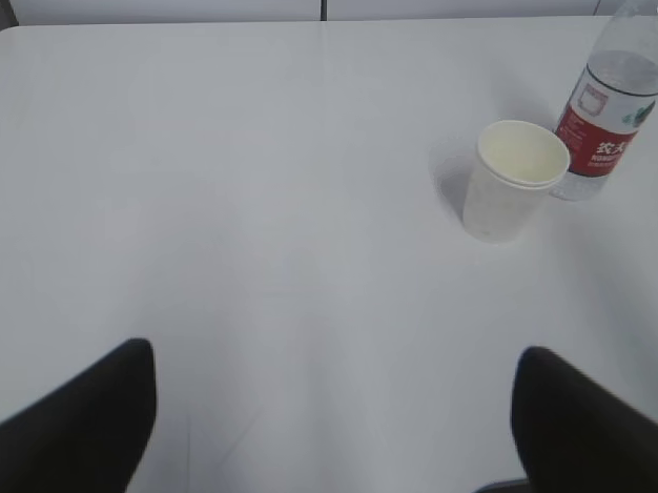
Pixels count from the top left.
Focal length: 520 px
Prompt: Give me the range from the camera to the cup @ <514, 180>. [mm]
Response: 376 millimeters.

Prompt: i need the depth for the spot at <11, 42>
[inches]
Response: 24.2 inches.

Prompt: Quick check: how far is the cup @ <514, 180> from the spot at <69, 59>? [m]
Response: 0.514 meters.

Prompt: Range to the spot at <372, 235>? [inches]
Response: 17.4 inches.

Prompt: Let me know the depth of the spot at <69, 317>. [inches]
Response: 15.2 inches.

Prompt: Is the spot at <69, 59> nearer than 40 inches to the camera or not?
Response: Yep.

